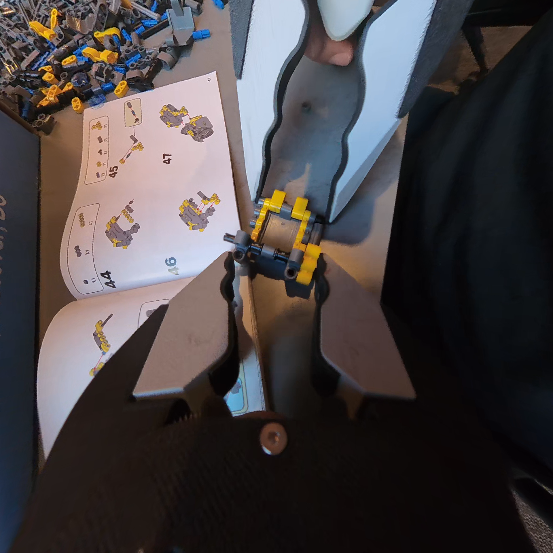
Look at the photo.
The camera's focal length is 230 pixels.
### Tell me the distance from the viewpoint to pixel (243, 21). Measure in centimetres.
10.7 centimetres

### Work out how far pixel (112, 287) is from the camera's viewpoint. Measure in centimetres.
16.2 centimetres

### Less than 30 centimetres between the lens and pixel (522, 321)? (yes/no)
Yes

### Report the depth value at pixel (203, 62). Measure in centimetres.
20.9 centimetres

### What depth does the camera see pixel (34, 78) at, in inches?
8.8 inches

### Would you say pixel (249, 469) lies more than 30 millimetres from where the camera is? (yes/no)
Yes

